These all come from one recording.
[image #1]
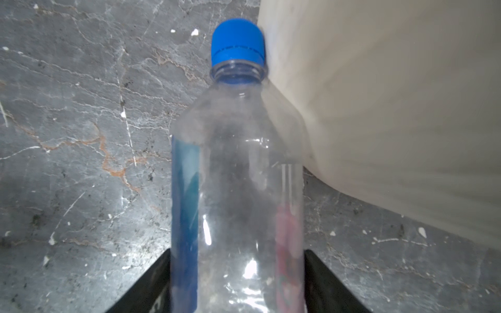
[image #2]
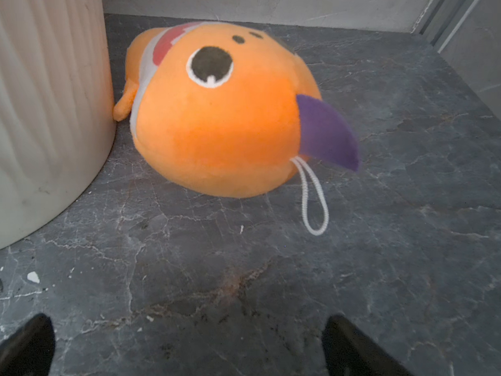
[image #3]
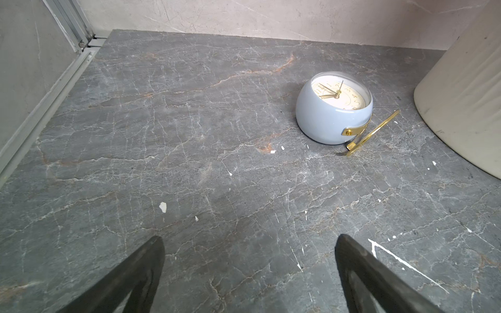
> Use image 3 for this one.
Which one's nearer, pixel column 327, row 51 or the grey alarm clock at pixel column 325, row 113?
grey alarm clock at pixel column 325, row 113
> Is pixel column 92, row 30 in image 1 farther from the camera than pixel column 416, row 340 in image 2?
No.
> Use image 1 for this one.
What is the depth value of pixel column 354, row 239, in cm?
13.8
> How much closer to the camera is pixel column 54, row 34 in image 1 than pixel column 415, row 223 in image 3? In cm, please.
5.7
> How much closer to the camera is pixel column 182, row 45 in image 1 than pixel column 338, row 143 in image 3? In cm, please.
8.3
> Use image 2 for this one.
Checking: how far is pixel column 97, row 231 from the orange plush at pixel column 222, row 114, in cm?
11.5
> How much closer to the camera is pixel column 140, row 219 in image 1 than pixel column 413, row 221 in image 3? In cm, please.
5.8
